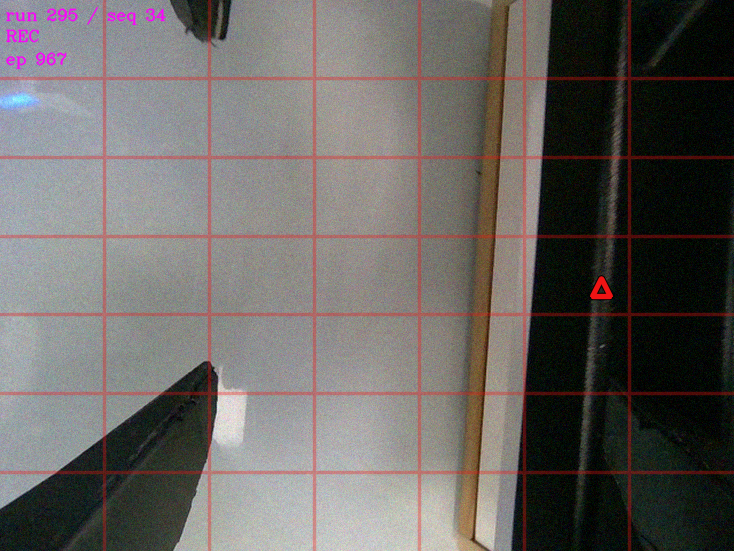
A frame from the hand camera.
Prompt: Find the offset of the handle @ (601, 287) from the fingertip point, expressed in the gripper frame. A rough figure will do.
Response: right by 0.04 m, then up by 0.03 m, then back by 0.00 m

